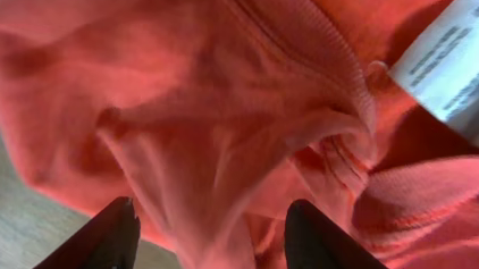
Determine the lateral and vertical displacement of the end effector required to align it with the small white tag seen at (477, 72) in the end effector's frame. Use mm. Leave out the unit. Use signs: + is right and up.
78, 29

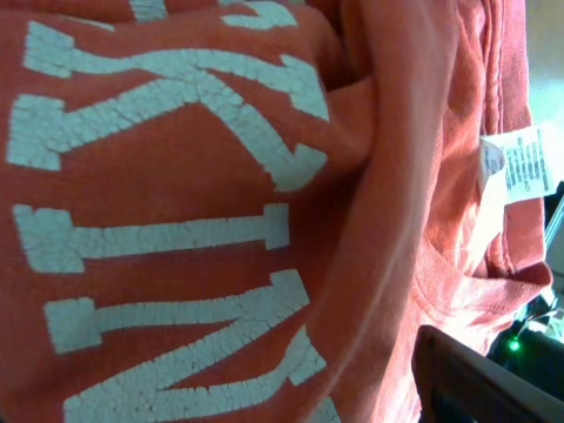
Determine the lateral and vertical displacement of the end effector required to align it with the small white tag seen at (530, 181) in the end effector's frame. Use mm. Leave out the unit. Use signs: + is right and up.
105, 19

